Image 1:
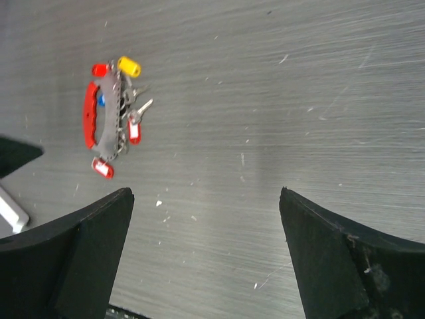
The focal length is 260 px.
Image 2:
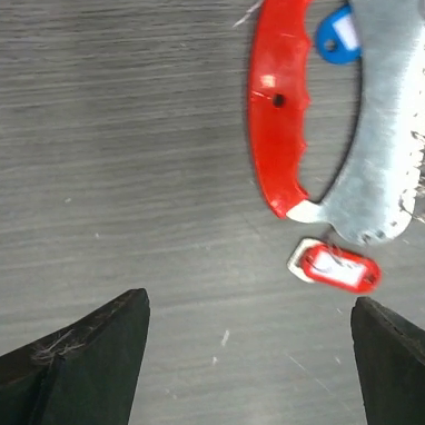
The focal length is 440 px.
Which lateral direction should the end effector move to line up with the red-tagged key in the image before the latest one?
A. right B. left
B. left
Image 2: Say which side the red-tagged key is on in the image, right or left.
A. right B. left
A. right
